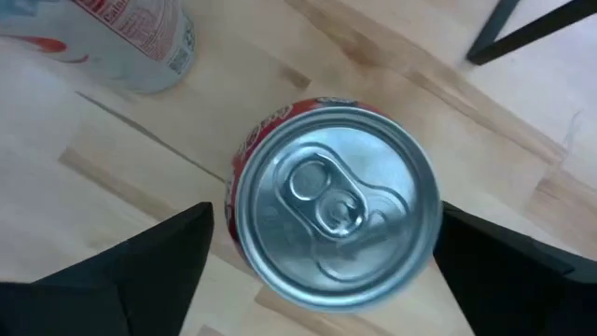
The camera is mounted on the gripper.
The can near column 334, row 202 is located 1.7 cm from the end effector's fingertips.
